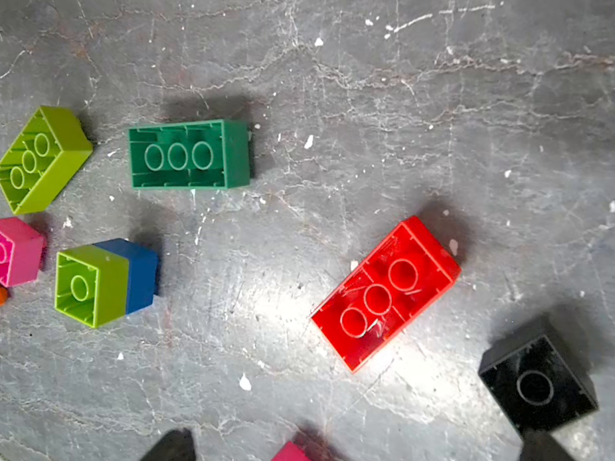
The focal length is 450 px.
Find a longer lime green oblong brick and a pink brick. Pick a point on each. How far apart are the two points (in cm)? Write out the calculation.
Longer lime green oblong brick: at (48, 153), depth ≈ 27.3 cm
Pink brick: at (12, 244), depth ≈ 29.1 cm
Difference in the image plane ≈ 6.5 cm
Depth difference = 29.1 - 27.3 = 1.8 cm
Distance = √(difference in the image plane² + depth difference²) = √(6.5² + 1.8²) = 6.7 cm
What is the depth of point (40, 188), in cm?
28.1
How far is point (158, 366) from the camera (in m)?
0.284
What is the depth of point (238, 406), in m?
0.263
